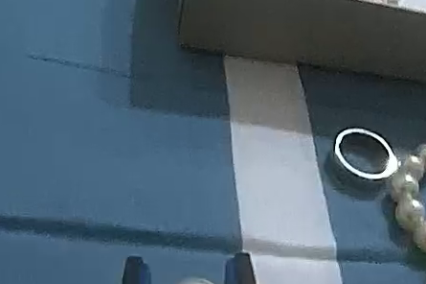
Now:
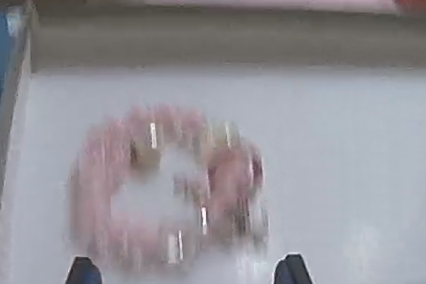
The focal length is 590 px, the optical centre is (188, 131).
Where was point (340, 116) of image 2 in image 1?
out of view
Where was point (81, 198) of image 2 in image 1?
out of view
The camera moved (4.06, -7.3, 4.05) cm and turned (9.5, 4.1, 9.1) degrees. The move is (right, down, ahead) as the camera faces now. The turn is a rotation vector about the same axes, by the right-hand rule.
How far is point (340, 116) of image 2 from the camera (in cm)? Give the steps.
Match in image 1: out of view, so can't triangulate
Depth ≈ 30.1 cm
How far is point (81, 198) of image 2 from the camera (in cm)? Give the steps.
Match in image 1: out of view, so can't triangulate
Depth ≈ 22.9 cm
